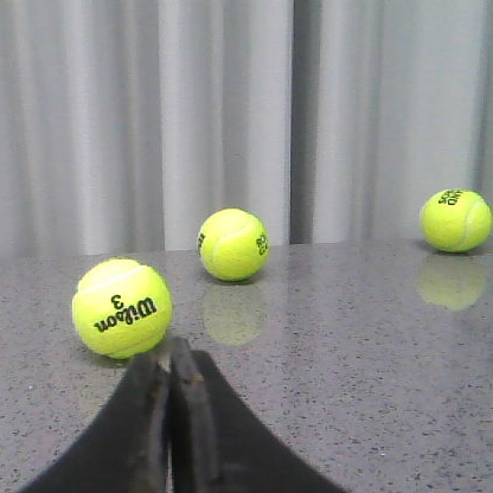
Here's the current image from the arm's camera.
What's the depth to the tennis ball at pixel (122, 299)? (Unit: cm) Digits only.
37.4

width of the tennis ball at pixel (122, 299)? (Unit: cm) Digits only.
6.6

